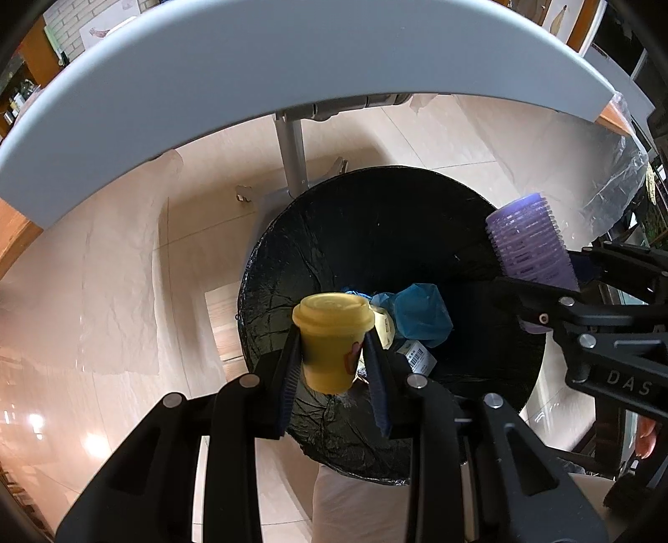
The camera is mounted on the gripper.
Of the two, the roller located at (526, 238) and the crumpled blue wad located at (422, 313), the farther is the crumpled blue wad.
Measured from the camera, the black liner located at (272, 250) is 178 mm away.
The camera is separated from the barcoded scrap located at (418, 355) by 282 mm.
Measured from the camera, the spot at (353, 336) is 102 mm away.
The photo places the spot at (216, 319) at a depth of 389 mm.
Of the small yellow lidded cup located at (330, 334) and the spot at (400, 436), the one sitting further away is the small yellow lidded cup located at (330, 334).
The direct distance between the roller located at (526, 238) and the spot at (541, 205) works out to 23 mm.
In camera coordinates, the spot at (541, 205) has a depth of 96 mm.
